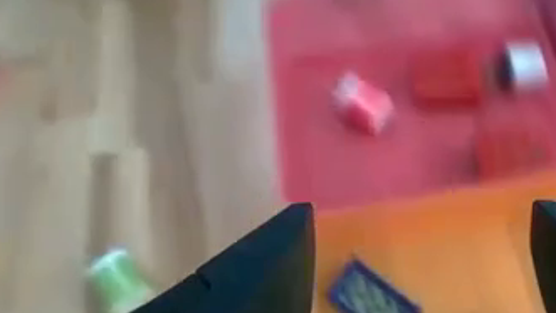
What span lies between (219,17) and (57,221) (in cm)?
22.0

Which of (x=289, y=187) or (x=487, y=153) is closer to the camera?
(x=487, y=153)

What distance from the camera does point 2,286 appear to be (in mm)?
435

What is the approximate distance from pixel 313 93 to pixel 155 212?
157mm

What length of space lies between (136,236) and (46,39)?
0.22m

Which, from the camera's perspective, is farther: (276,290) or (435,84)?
(435,84)

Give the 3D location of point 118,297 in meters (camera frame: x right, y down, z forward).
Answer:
(-0.102, 0.092, 0.389)

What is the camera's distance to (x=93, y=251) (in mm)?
436

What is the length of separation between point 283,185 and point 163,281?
10.9cm

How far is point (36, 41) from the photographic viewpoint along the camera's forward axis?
0.53 meters

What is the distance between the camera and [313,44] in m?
0.48

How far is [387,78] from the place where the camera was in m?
0.46

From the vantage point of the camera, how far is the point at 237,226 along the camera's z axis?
0.43m

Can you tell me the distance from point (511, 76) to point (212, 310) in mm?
415

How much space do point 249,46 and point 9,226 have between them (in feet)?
0.77

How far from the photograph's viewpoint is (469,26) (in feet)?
1.55

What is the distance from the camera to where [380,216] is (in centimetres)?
35.8

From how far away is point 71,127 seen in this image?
488 millimetres

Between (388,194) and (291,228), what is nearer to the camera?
(291,228)

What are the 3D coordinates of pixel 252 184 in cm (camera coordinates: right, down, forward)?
(-1.7, 2.1, 44.1)

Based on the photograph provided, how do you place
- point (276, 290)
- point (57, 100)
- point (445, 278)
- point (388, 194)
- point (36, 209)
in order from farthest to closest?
point (57, 100) > point (36, 209) > point (388, 194) > point (445, 278) > point (276, 290)

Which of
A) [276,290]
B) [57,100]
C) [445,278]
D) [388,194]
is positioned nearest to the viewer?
[276,290]

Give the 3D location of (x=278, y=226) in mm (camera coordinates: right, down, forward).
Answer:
(0, 12, 95)
